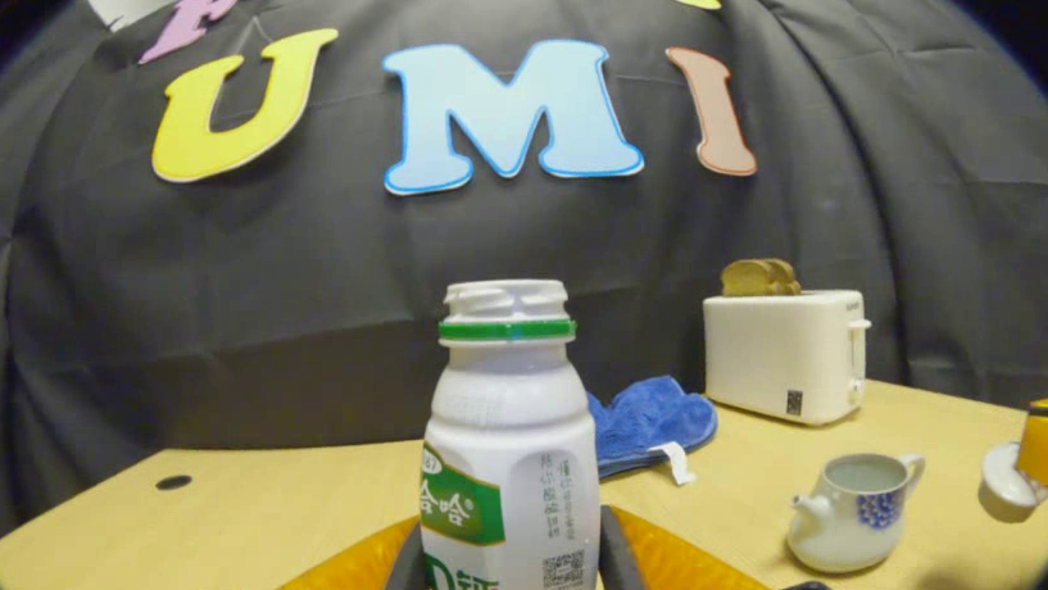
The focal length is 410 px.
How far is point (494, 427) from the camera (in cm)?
9.9
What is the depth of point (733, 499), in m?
0.296
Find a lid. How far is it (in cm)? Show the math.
Location: (503, 309)
Edges: (449, 311), (565, 311)
Apparent size = 565 - 449 = 116 px
Actual size ≈ 3.1 cm
Distance from the camera = focal length * actual size / apparent size = 410 * 3.1 / 116 = 11.0 cm
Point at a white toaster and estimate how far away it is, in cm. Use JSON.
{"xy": [783, 339], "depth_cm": 43.3}
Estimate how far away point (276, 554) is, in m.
0.276
